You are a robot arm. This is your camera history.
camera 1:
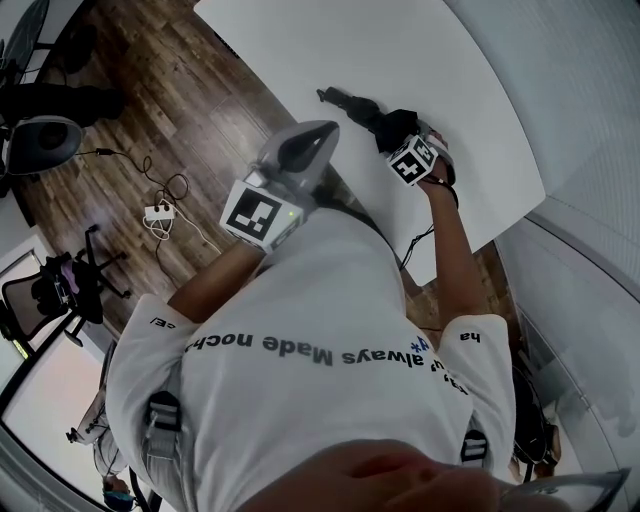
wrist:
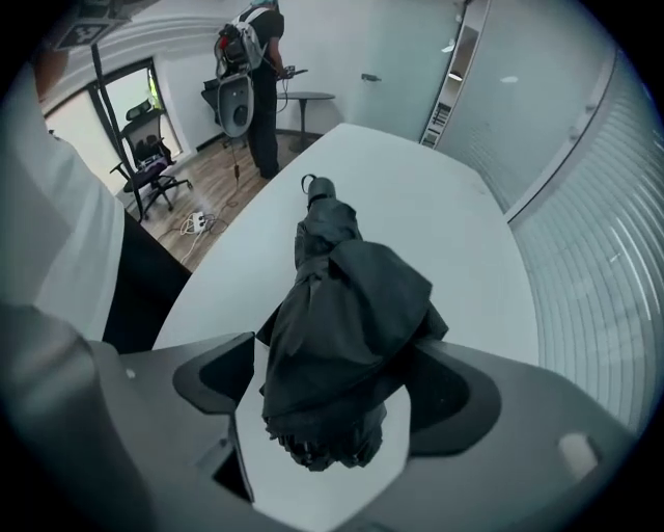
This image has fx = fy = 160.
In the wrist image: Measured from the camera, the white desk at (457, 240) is 0.251 m away.
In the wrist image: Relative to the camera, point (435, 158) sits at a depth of 0.428 m.
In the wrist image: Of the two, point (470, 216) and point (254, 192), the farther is point (254, 192).
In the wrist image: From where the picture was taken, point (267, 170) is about 1.386 m away.
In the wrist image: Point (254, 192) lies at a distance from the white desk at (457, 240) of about 1.589 m.
